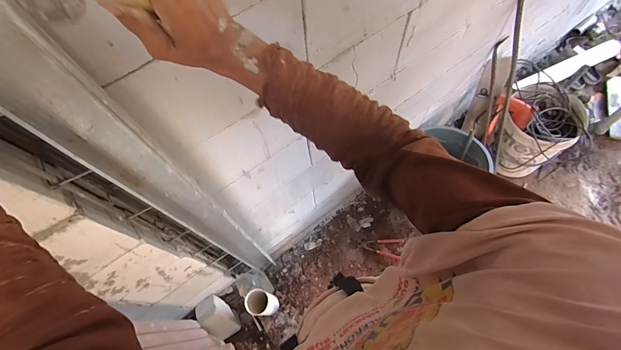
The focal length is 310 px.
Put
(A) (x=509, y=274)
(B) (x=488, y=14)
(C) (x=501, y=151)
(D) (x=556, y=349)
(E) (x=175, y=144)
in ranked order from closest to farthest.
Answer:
(D) (x=556, y=349)
(A) (x=509, y=274)
(E) (x=175, y=144)
(B) (x=488, y=14)
(C) (x=501, y=151)

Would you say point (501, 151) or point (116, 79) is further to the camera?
point (501, 151)

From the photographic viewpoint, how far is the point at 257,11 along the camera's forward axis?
446mm

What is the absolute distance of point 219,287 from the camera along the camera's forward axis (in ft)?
4.622

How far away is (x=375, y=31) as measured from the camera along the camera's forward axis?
0.670 metres

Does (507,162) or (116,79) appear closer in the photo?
(116,79)

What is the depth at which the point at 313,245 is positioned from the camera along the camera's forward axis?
1.564 metres

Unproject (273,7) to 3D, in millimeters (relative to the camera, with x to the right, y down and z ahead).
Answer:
(-54, -244, 458)

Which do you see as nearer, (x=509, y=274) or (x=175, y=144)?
(x=509, y=274)

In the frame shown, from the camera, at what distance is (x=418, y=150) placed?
36.3 centimetres

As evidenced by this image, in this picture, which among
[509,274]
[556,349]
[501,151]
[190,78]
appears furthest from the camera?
[501,151]

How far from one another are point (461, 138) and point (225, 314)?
1301mm

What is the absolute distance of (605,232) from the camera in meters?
0.221

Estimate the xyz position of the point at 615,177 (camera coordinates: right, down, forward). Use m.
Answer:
(1.545, 0.011, 1.593)

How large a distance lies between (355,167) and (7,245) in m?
0.327

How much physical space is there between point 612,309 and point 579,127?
5.061 feet

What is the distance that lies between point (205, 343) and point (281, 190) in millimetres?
636

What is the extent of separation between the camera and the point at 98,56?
1.189ft

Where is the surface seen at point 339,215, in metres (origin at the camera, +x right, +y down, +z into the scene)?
(0.149, 0.211, 1.621)

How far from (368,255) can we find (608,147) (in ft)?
4.565

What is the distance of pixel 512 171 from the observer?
1.577 metres

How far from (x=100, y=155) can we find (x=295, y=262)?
1196 millimetres

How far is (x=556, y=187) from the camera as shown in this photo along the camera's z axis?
1.629m
